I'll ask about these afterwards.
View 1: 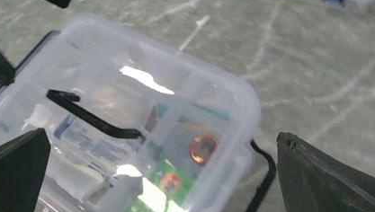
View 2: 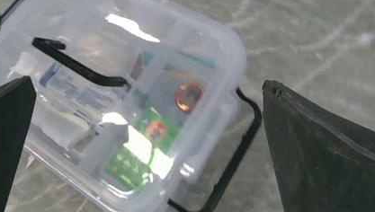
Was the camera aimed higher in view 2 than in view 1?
no

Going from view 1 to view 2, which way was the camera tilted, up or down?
down

